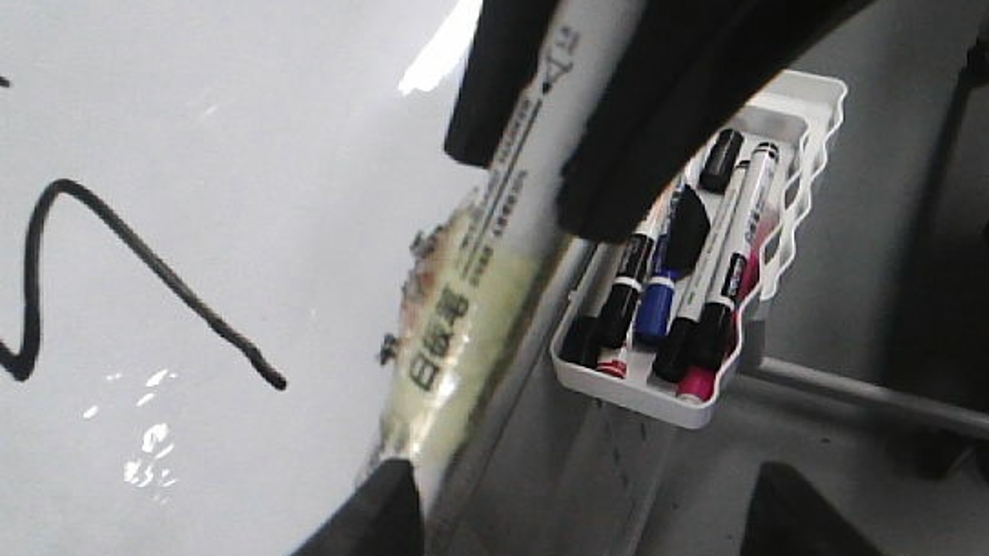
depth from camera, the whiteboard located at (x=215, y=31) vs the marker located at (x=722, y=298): closer
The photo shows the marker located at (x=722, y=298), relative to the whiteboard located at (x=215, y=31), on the right.
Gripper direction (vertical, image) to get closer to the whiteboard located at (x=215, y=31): up.
